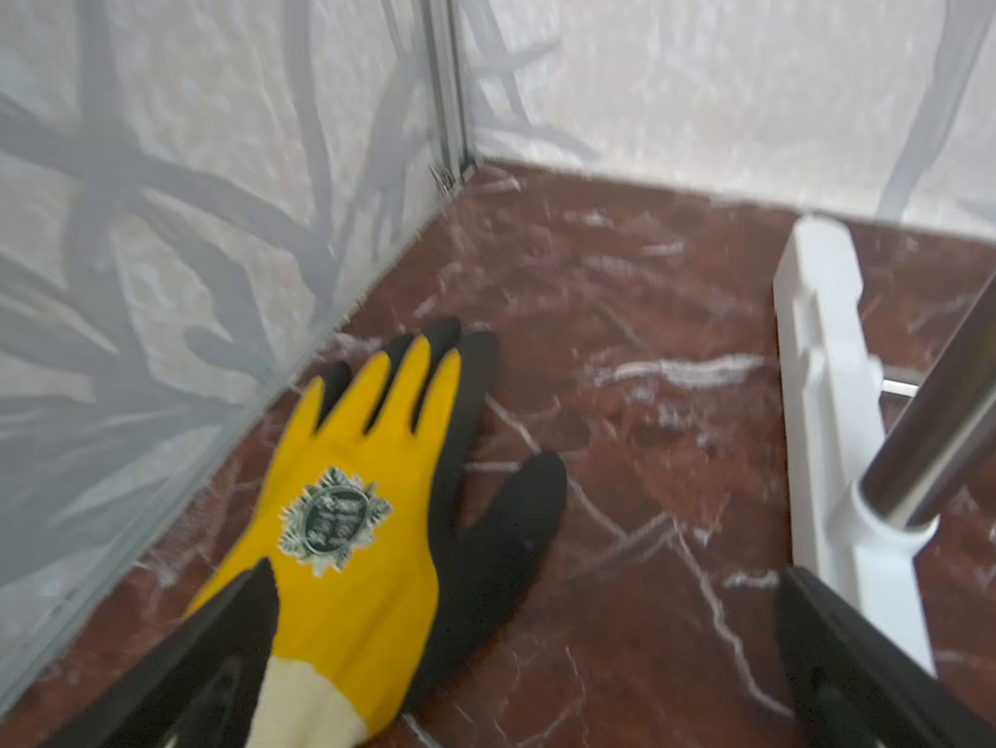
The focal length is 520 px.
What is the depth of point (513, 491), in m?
0.226
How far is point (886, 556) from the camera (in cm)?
17.8
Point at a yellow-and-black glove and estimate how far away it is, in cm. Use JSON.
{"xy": [395, 589], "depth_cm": 18.9}
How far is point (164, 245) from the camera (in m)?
0.283
